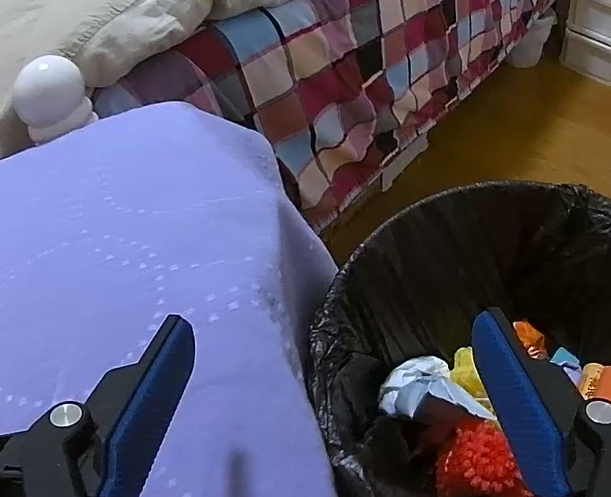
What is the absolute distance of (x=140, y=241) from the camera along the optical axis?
210 mm

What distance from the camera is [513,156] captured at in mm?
1156

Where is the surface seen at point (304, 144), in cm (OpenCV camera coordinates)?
(-0.2, -13.4, 58.3)

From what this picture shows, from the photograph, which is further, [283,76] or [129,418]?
[283,76]

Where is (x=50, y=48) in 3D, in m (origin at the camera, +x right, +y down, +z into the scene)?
(-0.228, -0.168, 0.328)

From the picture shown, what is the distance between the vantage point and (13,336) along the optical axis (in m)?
0.180

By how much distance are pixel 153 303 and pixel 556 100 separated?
154.3cm

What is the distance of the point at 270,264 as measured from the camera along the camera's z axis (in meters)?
0.205

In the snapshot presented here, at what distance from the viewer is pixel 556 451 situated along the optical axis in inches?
2.55

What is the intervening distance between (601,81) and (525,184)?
1541 mm

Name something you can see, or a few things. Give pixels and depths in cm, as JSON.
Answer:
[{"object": "purple cloth", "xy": [14, 270], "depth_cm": 20.6}]

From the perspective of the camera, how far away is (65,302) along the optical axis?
0.622ft

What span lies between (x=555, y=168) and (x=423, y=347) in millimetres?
1023

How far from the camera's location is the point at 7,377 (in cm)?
16.6

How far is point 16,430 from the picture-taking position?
149 millimetres

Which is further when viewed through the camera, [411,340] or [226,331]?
[411,340]

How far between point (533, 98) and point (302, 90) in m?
1.134

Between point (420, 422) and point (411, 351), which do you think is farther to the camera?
point (411, 351)
